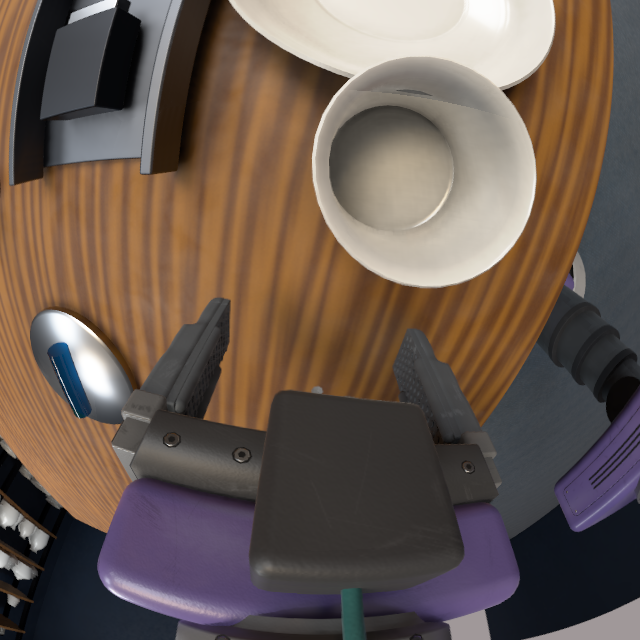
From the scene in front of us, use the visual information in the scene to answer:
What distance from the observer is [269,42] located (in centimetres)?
13.6

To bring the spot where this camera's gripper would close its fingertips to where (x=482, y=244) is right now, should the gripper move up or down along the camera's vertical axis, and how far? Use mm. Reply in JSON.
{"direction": "up", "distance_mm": 47}

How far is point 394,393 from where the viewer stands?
28.9 centimetres

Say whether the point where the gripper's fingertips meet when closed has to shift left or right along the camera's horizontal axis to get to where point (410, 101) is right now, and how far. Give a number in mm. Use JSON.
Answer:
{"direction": "right", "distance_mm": 57}

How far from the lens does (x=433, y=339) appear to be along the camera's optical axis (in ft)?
0.84

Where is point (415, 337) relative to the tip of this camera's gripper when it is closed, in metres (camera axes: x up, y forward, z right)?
(-0.001, -0.011, 0.051)

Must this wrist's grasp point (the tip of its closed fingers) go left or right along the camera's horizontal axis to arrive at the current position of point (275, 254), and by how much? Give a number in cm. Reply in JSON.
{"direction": "left", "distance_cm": 3.2}

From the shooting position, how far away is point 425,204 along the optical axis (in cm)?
19.3

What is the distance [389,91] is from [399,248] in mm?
91

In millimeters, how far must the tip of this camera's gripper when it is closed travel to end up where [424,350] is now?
57

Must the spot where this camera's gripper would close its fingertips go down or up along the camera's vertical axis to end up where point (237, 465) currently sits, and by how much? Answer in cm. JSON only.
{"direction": "down", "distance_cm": 2.5}

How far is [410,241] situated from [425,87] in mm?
96

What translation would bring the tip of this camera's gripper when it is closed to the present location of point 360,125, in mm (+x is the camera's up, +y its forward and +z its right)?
(139, 8, 29)

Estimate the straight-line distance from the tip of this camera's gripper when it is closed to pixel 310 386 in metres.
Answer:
0.14

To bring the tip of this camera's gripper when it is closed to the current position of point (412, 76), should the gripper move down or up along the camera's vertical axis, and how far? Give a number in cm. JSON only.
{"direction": "up", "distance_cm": 11.6}

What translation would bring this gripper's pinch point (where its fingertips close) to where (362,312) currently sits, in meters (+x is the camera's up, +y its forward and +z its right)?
(0.015, 0.084, 0.037)

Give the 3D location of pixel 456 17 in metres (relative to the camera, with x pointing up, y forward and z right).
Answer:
(0.217, 0.112, 0.098)

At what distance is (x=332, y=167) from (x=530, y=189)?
126mm

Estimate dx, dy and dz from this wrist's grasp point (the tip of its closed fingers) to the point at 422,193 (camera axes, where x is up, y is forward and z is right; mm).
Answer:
(99, 31, 75)

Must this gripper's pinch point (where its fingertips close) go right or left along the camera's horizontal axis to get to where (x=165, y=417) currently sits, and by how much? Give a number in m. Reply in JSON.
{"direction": "left", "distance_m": 0.038}
